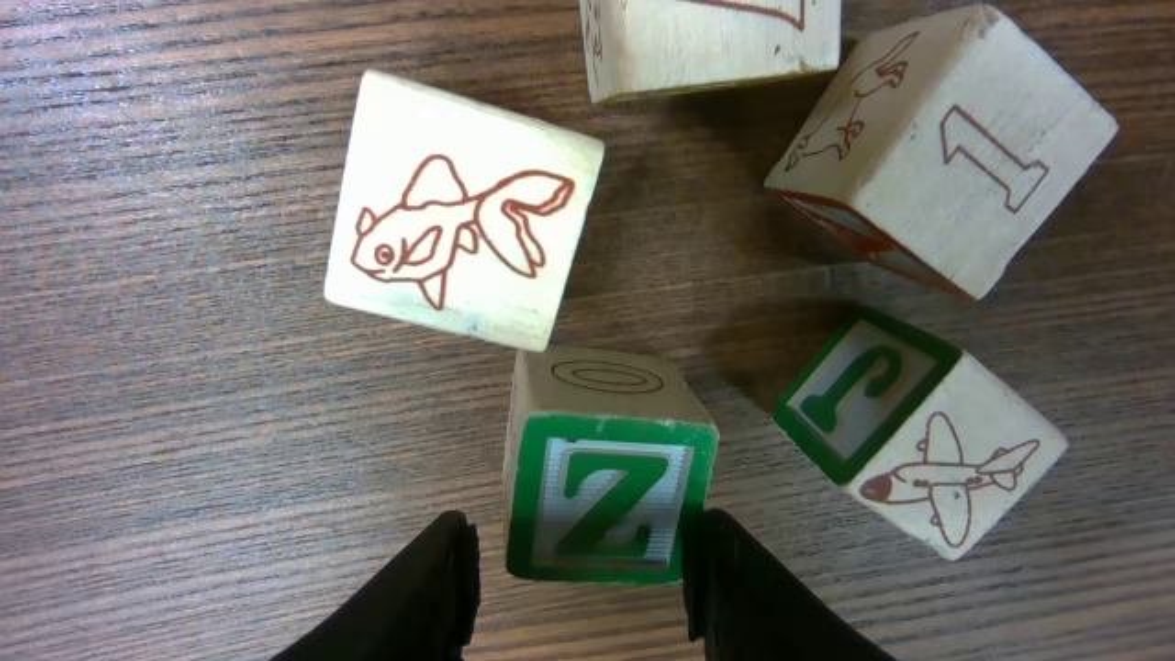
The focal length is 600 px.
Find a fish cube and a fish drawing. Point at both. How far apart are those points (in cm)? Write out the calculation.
Fish cube: at (467, 175), depth: about 7.4 cm
Fish drawing: at (443, 219), depth: about 7.5 cm
Difference in the image plane: about 0.6 cm
Depth difference = 7.5 - 7.4 = 0.1 cm
Straight-line distance = sqrt(difference in the image plane^2 + depth difference^2) = sqrt(0.6^2 + 0.1^2) = 0.6 cm
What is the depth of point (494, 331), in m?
0.081
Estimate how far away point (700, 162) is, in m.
0.108
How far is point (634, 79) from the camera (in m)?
0.074
